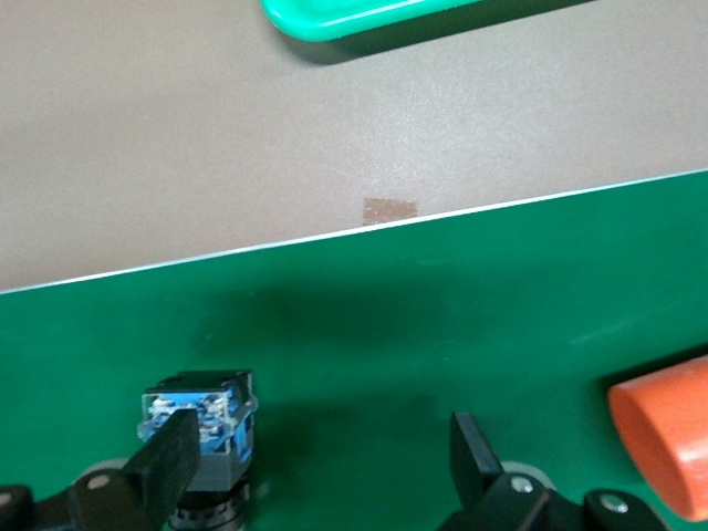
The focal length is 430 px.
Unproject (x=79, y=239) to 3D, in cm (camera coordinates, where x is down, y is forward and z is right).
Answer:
(-1.7, 25.2, -16.5)

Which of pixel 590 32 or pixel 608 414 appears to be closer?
pixel 608 414

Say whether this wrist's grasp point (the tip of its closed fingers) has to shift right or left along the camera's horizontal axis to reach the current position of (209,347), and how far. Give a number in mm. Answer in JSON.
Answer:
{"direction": "left", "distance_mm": 51}

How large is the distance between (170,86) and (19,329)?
0.145 metres

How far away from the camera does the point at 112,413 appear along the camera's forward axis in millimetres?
186

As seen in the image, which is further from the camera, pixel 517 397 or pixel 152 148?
pixel 152 148

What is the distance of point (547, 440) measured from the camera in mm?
171

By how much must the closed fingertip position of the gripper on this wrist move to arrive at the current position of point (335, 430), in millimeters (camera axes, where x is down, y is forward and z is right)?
(8, 14, 2)

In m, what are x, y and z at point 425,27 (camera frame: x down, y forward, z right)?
(-0.126, 0.222, 0.036)

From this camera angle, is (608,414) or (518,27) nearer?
(608,414)

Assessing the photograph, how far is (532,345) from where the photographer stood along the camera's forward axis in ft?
0.547

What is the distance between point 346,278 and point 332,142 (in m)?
0.097

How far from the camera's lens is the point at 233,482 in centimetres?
16.1

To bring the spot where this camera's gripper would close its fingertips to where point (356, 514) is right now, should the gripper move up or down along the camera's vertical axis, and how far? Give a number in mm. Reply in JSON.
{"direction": "down", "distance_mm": 46}

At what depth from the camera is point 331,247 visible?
0.170 m

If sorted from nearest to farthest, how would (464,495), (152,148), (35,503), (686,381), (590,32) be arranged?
(35,503)
(464,495)
(686,381)
(590,32)
(152,148)

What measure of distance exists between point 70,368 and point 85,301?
32mm

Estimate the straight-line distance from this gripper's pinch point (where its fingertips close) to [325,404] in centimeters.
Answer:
1.4

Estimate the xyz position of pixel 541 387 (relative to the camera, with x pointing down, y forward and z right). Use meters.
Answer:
(0.048, 0.168, 0.073)

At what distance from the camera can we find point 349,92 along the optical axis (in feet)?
0.753

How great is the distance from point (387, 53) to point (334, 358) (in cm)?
16.1

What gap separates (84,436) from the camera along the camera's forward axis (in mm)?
188

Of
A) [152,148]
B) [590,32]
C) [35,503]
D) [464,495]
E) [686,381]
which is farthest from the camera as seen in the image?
[152,148]

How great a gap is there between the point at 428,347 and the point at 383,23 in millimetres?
152

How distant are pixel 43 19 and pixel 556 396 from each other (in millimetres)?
326

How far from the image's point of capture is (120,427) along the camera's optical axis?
0.612 ft

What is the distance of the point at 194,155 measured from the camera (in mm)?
241
